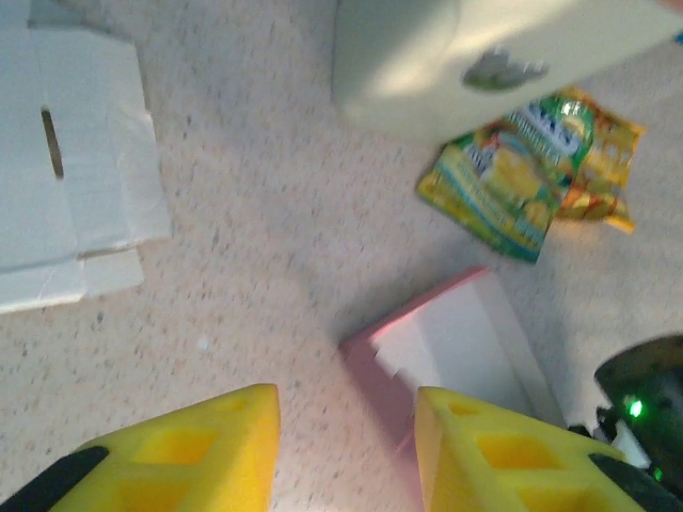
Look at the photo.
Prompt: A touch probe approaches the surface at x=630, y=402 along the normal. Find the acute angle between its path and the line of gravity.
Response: 89°

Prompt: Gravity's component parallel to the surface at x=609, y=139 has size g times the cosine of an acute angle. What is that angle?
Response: 82°

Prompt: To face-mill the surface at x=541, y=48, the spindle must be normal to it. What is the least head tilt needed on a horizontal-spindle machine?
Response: 1°

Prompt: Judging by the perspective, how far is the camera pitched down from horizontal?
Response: 65°

